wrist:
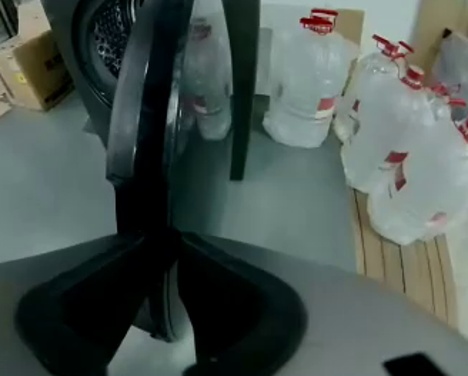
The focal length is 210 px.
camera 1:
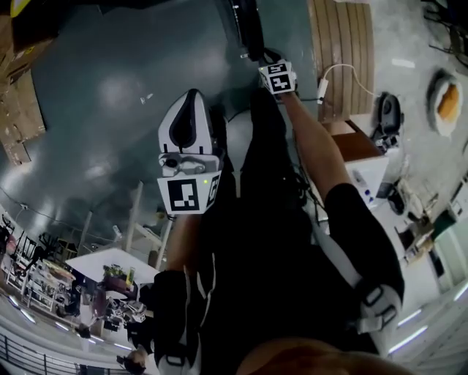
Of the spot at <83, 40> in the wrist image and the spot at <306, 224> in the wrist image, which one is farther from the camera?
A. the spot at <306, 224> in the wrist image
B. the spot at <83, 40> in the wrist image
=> A
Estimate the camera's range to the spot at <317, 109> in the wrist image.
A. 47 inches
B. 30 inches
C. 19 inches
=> B
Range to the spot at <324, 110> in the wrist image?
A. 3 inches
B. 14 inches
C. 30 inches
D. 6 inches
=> C
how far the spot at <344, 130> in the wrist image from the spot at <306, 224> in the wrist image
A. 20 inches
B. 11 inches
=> A
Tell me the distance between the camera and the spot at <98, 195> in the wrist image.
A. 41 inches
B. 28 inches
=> B
